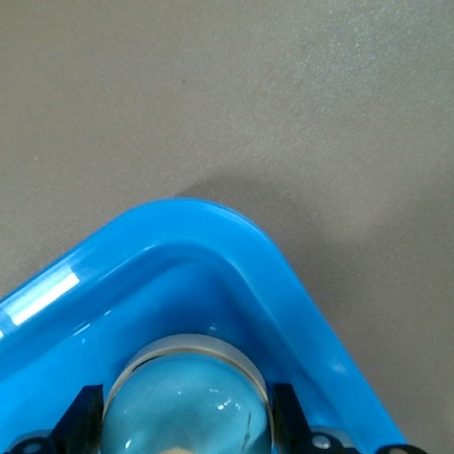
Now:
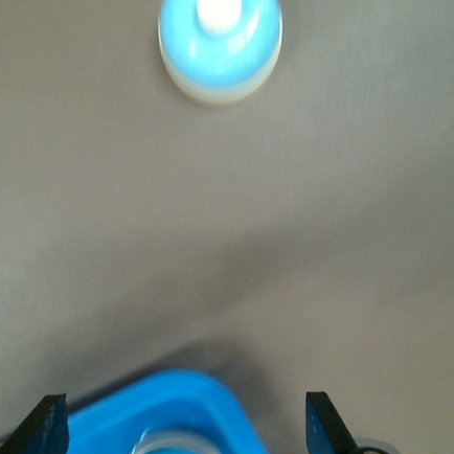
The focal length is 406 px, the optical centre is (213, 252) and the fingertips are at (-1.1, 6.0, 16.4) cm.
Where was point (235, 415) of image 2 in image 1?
[282, 277]
